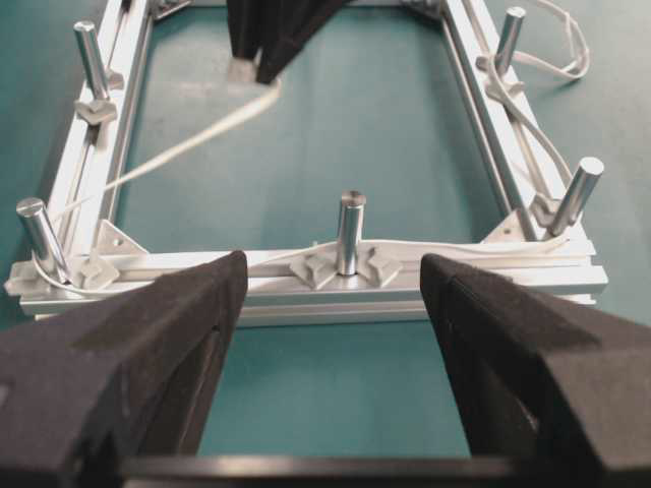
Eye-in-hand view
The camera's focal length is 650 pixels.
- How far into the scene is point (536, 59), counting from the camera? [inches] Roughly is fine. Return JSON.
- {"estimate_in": 21}
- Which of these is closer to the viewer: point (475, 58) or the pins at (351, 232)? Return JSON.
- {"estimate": "pins at (351, 232)"}
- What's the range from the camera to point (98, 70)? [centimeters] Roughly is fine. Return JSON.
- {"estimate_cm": 42}
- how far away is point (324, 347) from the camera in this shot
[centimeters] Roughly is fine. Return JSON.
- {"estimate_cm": 35}
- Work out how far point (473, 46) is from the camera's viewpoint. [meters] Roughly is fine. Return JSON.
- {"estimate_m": 0.49}
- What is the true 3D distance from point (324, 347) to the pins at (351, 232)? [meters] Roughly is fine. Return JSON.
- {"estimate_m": 0.07}
